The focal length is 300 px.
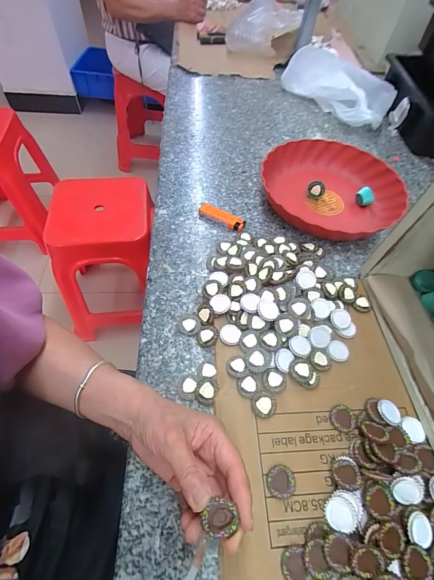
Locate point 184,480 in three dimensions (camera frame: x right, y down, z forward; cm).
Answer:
(-2.5, 14.7, 22.8)

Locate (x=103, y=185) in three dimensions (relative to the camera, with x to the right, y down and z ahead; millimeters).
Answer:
(-350, -320, 908)

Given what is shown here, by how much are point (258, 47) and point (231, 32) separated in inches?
3.50

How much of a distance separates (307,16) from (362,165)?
1.572 ft

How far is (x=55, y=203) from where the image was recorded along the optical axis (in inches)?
34.88

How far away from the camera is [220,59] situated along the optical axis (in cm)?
89.9

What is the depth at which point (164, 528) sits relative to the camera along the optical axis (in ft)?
0.899

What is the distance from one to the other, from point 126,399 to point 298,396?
190mm

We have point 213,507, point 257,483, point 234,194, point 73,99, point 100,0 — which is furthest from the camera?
point 73,99

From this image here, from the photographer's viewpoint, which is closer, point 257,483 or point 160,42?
point 257,483

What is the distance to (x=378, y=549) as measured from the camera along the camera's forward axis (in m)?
0.249

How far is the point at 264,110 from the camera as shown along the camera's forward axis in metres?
0.719

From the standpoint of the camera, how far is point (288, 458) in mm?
306

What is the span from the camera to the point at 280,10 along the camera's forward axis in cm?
77.1

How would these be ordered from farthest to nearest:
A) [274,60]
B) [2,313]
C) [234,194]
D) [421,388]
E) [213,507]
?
[274,60]
[234,194]
[421,388]
[2,313]
[213,507]

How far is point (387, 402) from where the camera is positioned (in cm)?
33.5

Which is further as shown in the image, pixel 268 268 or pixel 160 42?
pixel 160 42

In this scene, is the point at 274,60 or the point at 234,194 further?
the point at 274,60

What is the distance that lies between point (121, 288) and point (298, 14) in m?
1.085

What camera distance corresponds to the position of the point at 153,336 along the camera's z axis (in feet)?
1.247

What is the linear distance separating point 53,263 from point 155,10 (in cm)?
92.7

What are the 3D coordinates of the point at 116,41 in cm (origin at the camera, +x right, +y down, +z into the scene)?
(-40.7, -101.0, 120.2)

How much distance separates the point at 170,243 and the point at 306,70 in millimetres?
616
